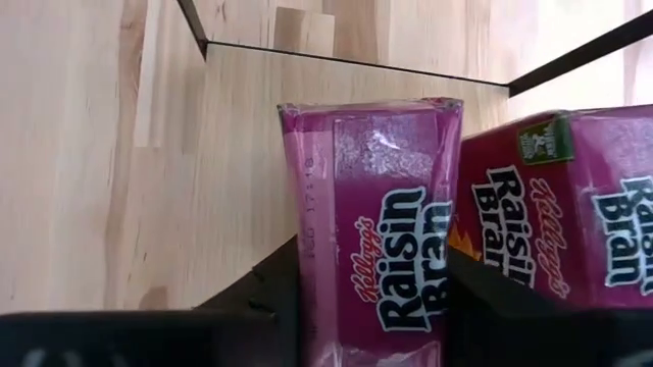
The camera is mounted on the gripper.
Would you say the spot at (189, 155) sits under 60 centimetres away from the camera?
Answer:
yes
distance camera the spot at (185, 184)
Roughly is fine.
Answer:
about 23 centimetres
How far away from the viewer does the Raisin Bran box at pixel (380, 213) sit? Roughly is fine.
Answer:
about 7 centimetres
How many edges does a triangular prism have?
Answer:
Nine edges
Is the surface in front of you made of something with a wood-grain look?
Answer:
Yes, it looks like wood.
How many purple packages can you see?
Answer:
I can see two purple packages.
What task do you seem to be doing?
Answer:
Picking up or placing a cereal package
